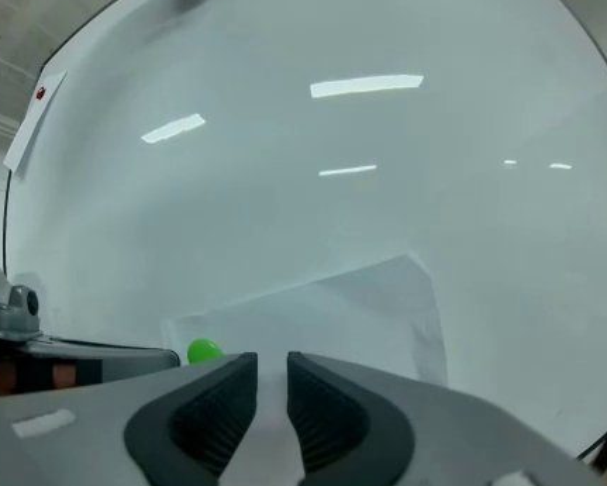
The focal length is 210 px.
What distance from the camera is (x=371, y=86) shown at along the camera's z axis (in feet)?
0.452

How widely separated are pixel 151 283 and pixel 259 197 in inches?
4.48

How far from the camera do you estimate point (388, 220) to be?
0.440 ft

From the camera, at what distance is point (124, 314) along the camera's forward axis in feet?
0.481

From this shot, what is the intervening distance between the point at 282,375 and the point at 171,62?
11.93 inches

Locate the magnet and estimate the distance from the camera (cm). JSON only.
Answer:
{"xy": [202, 351], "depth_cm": 13.7}

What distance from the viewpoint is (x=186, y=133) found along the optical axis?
147 millimetres

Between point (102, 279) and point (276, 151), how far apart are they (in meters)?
0.201

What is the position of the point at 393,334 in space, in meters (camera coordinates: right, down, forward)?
(0.061, 0.060, 0.132)

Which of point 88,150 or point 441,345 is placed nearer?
point 441,345

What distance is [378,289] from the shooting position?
135 millimetres

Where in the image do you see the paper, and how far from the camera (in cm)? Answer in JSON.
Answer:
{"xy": [371, 310], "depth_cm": 13.4}

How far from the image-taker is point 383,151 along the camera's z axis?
13.6 centimetres

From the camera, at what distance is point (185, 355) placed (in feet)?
0.451

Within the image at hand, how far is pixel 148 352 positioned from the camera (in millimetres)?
113

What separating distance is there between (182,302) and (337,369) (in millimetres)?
122

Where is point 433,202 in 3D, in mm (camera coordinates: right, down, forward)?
(86, -27, 132)
